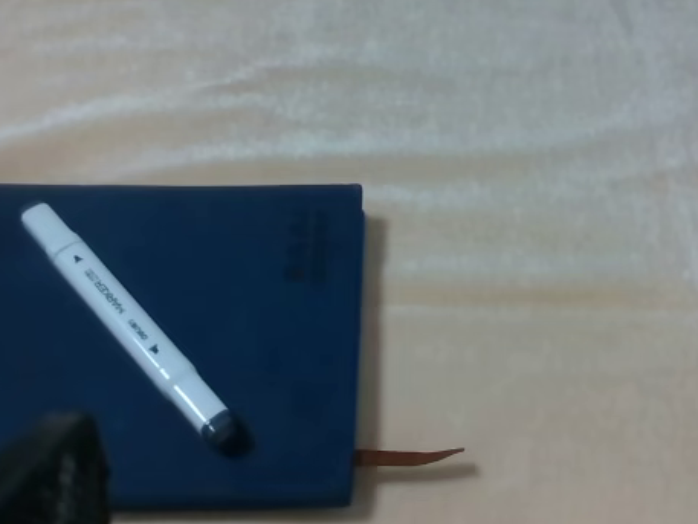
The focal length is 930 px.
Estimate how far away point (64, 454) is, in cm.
10.1
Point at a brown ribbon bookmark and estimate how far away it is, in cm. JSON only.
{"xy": [367, 459], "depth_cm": 37.2}
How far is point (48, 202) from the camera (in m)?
0.44
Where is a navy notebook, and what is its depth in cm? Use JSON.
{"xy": [248, 272], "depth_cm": 41.6}
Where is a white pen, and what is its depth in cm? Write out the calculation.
Position in the image: (112, 303)
Opposite edges: (115, 337), (145, 311)
Span in the image = √((145 − 115)² + (337 − 311)²) = 40 px
Actual span ≈ 1.6 cm
Distance = focal length × actual span ÷ span in the image = 930 × 1.6 ÷ 40 = 37.2 cm
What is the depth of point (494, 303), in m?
0.43
